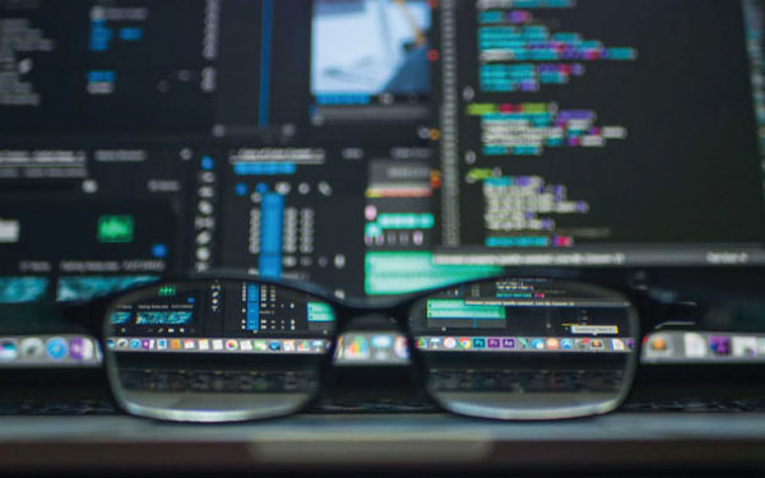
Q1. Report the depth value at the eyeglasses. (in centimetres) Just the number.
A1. 12.2

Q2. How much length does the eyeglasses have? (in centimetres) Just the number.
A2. 13.0

